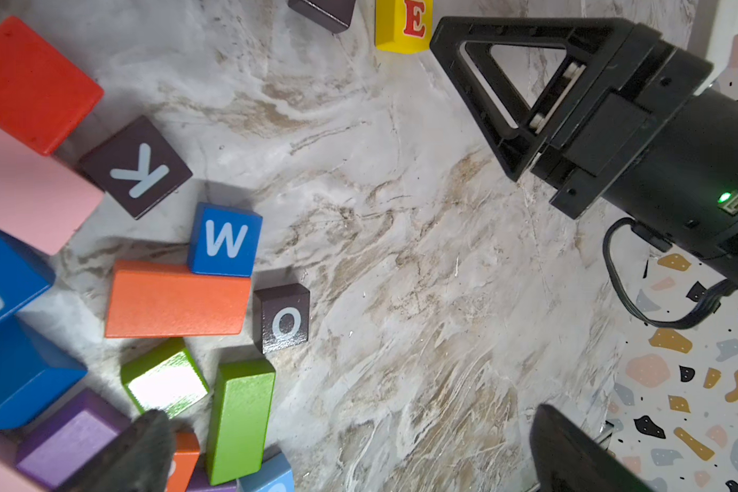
Is the arm lined up on the yellow cube at column 402, row 1, give or take 2 in? Write 1 for yes and 0 for no.
0
The long green block at column 242, row 401 is on the left or the right of the end effector? Reply in plain English.
Left, as far as I can tell.
Measured only along the gripper's pointing direction, how far away from the fingertips is the yellow cube at column 402, row 1? Reply in plain English.
That'd be 6.5 in.
Camera-to-long green block at column 242, row 401 range? Reply in plain English.
Close to 7.7 in.
